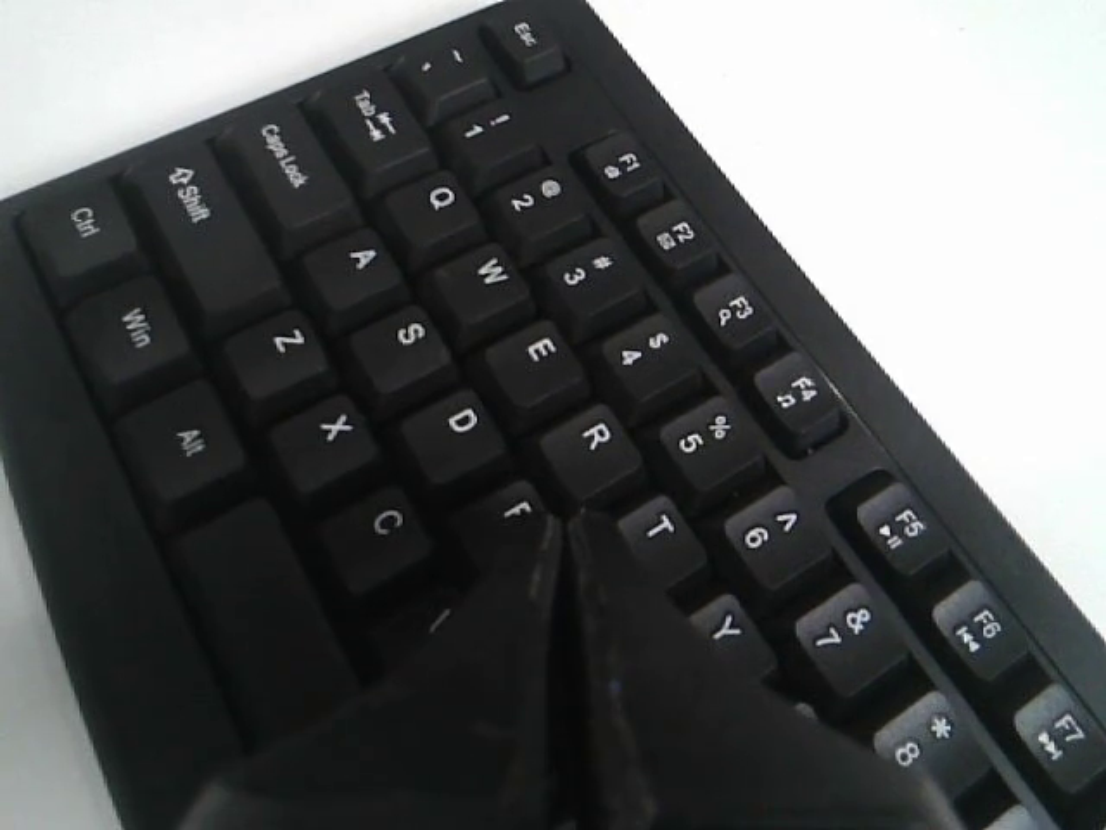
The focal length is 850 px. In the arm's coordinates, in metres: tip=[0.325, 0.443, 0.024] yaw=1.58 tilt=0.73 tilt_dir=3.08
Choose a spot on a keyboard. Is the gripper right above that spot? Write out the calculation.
Keyboard: at (443, 293)
Where the gripper would land: (553, 628)
Offset right in the picture ≈ -0.020 m
Offset up in the picture ≈ 0.058 m
Picture right, in the arm's axes = (cos(yaw), sin(yaw)) = (cos(1.58), sin(1.58)) = (-0.009, 1.000)
Picture up, in the arm's axes = (-sin(yaw), cos(yaw)) = (-1.000, -0.009)
Move = offset right · picture right + offset up · picture up = -0.020 · (-0.009, 1.000) + 0.058 · (-1.000, -0.009) = (-0.058, -0.021) m
Target = tip + move = (0.325, 0.443) + (-0.058, -0.021) = (0.267, 0.422) m
Distance to move = √((-0.058)² + (-0.021)²) = 0.062 m
Lined up (within 0.02 m)? 0.062 ≥ 0.02, so no
